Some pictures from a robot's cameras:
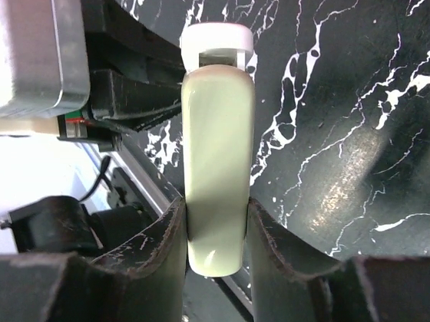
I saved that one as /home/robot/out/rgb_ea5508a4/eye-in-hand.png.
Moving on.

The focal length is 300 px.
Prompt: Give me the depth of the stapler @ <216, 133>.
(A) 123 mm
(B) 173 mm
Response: A

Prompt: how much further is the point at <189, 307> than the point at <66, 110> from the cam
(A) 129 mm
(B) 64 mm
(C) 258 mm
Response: C

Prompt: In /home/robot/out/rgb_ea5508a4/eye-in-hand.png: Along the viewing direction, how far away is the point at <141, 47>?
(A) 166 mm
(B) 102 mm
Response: A

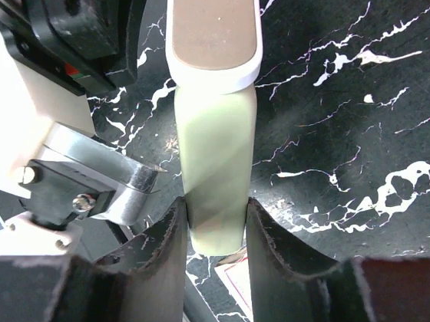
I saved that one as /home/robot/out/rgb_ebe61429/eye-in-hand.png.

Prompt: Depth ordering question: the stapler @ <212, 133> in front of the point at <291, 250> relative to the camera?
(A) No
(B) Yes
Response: A

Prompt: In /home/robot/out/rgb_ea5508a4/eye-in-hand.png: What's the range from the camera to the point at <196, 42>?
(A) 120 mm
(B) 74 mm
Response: A

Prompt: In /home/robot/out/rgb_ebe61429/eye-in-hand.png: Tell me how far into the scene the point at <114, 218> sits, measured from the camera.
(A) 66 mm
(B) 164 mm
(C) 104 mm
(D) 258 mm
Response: C

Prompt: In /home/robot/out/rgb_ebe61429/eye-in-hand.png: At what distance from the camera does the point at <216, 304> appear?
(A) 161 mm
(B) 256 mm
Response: B

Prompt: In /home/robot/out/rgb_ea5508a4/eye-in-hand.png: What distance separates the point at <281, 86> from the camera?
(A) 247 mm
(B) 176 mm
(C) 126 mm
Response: A

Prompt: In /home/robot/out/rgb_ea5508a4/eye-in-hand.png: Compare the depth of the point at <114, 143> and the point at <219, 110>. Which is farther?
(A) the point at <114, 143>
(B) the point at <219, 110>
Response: A

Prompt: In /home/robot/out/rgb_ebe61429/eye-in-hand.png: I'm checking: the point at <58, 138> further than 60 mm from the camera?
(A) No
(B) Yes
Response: B

